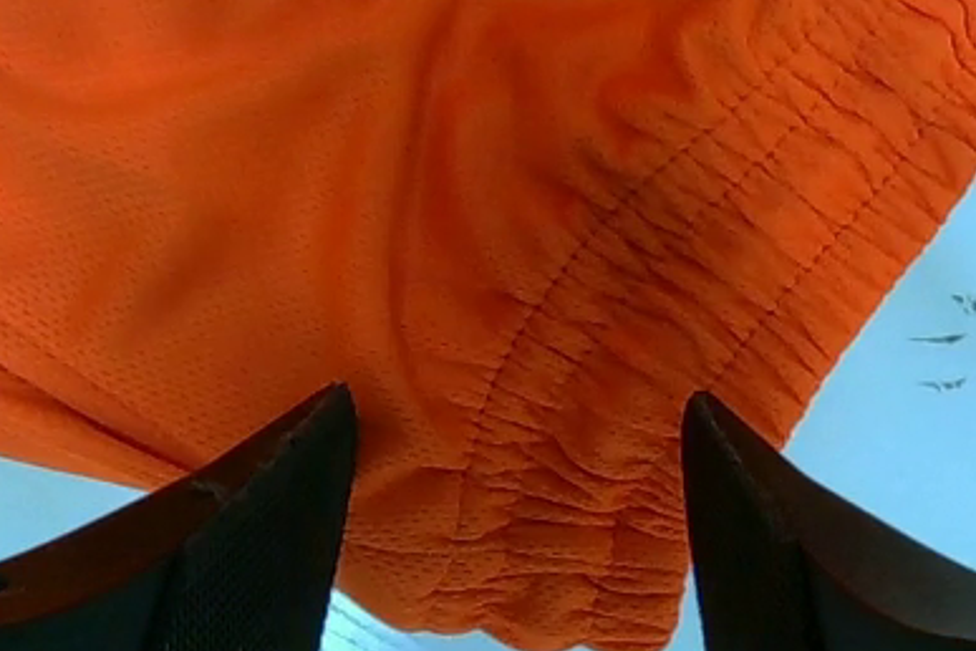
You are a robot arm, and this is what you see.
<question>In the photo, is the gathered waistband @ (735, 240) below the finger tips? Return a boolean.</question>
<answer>False</answer>
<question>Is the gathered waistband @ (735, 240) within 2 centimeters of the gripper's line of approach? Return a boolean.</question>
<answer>False</answer>
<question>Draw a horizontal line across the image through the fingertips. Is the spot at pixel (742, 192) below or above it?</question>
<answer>Above</answer>
